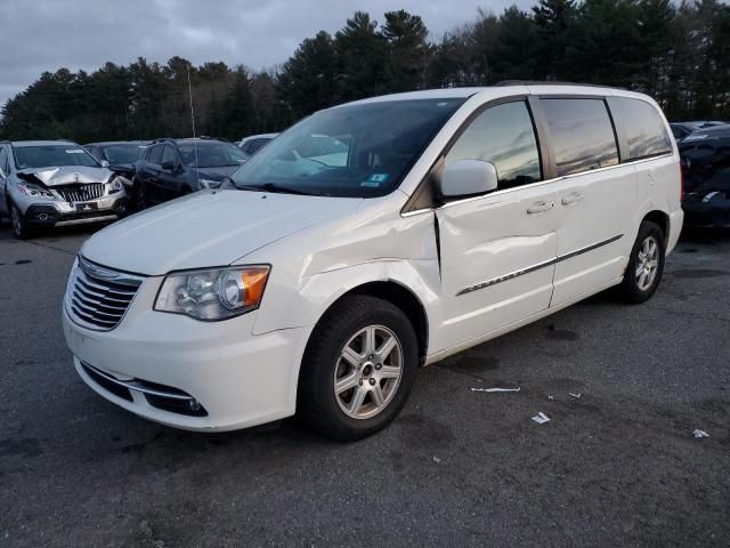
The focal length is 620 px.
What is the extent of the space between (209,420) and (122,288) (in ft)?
2.41

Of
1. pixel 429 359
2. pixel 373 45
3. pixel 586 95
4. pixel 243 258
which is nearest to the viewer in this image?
pixel 243 258

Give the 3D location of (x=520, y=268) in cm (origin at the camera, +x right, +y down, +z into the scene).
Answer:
(95, -3, 376)

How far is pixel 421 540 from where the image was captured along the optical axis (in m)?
2.39

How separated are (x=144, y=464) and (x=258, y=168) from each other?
2037 millimetres

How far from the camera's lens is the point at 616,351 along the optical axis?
169 inches

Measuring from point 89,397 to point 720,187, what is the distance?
7.55 meters

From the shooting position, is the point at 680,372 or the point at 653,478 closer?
the point at 653,478

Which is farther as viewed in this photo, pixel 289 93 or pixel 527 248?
pixel 289 93

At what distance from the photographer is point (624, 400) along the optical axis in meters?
3.53

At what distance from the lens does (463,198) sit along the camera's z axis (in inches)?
133

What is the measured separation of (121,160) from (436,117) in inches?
537

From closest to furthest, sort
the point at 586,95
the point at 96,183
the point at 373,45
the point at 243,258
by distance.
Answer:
1. the point at 243,258
2. the point at 586,95
3. the point at 96,183
4. the point at 373,45

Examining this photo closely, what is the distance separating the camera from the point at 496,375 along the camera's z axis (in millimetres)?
3930

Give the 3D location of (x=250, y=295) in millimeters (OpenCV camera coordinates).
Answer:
(-490, 90, 2643)

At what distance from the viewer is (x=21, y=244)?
1027cm

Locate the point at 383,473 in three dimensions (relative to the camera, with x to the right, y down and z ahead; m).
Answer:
(0.09, 0.92, 2.86)

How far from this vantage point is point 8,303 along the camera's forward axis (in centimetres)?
613

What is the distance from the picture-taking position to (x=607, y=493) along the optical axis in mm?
2646

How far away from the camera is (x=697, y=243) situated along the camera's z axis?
8.17 metres

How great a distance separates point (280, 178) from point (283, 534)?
213cm

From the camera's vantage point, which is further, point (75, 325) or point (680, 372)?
point (680, 372)

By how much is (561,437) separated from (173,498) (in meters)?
1.88
